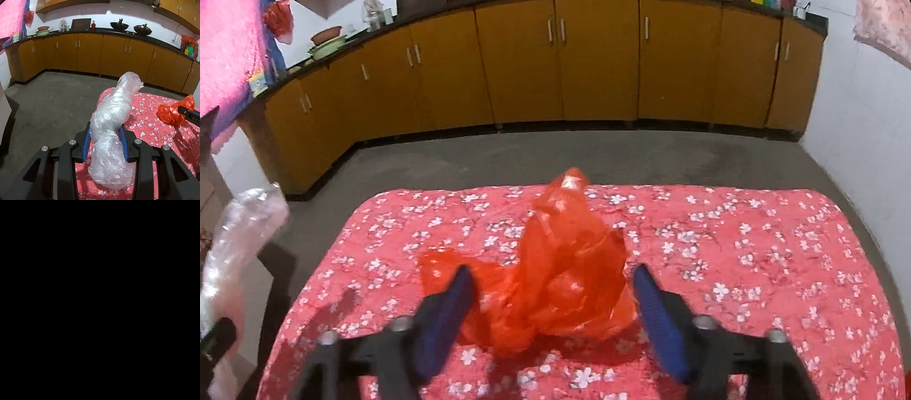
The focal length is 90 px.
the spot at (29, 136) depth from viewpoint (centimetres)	64.1
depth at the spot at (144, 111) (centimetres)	24.5
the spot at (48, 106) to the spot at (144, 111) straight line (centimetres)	99.9
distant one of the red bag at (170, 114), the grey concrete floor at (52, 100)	grey concrete floor
